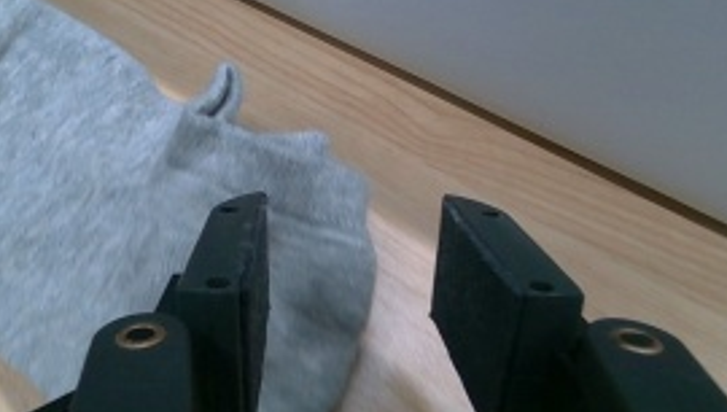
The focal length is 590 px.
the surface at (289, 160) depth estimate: 12.4 cm
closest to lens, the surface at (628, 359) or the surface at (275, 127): the surface at (628, 359)
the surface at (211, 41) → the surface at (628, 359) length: 15.5 cm
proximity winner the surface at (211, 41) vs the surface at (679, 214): the surface at (679, 214)
